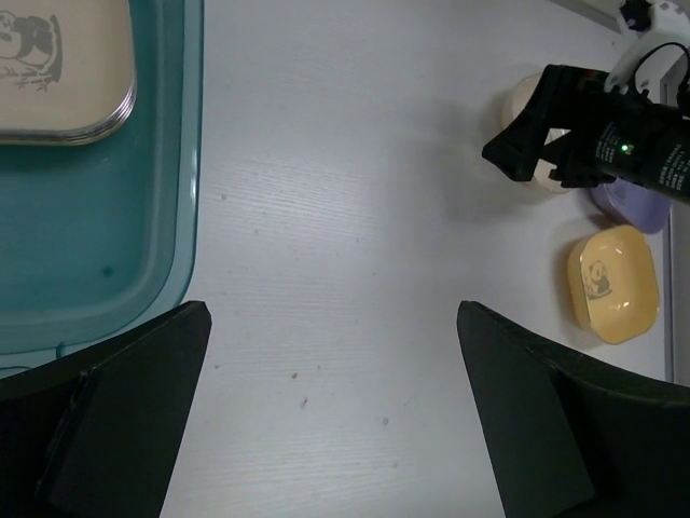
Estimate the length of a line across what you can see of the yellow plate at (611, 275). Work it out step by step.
Actual size ≈ 14.2 cm
Edge pixels: (603, 231), (624, 340)
Size in the image = √((624 − 603)² + (340 − 231)²) = 111 px
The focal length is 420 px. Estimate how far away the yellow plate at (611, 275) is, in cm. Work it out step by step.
Distance = focal length × actual size ÷ size in the image = 420 × 14.2 ÷ 111 = 53.7 cm
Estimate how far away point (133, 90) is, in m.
0.299
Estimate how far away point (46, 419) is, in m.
0.071
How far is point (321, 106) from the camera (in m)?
0.415
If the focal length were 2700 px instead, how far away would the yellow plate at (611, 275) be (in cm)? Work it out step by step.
Distance = focal length × actual size ÷ size in the image = 2700 × 14.2 ÷ 111 = 345.4 cm
